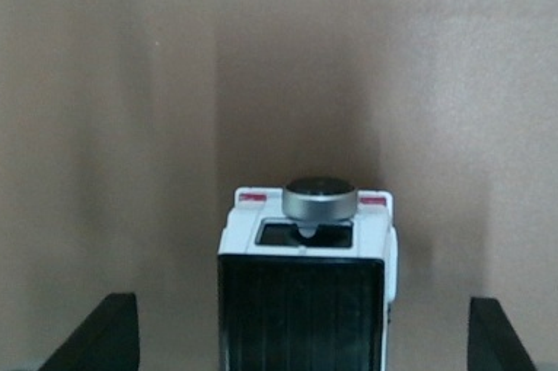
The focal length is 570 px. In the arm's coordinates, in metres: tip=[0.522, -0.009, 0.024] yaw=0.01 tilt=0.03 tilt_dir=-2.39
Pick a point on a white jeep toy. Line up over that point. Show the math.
White jeep toy: at (306, 325)
Going straight down, the gripper lands at: (308, 312)
Error right in the image ≈ 0.001 m
Error up in the image ≈ 0.007 m, after correcting for the viewing angle (in raw pixels, the point is below the landing spot)
Image right, in the arm's axes = (cos(yaw), sin(yaw)) = (cos(0.01), sin(0.01)) = (1.000, 0.010)
Image up, in the arm's axes = (-sin(yaw), cos(yaw)) = (-0.010, 1.000)
Move = error right × image right + error up × image up = 0.001 × (1.000, 0.010) + 0.007 × (-0.010, 1.000) = (0.001, 0.007) m
New position = tip + move = (0.522, -0.009) + (0.001, 0.007) = (0.523, -0.002) m
Distance to move = √(0.001² + 0.007²) = 0.007 m
Lined up already (within 0.02 m)? 0.007 < 0.02, so yes
